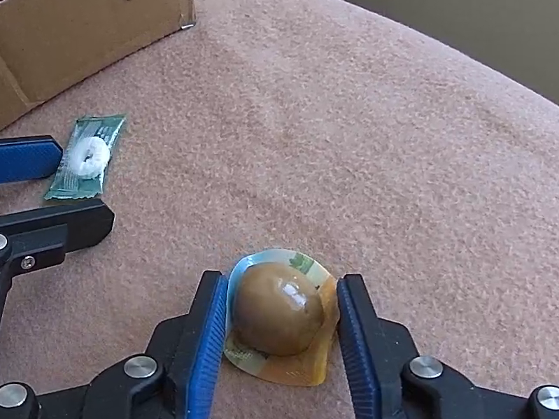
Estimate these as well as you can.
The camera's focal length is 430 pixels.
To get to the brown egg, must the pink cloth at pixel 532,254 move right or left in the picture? Left.
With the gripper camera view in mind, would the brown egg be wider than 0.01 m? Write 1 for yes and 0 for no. 1
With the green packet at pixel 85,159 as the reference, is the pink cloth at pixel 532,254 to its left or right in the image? Right.
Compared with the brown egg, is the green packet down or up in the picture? Up.
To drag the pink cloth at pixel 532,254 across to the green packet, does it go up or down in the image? Up.
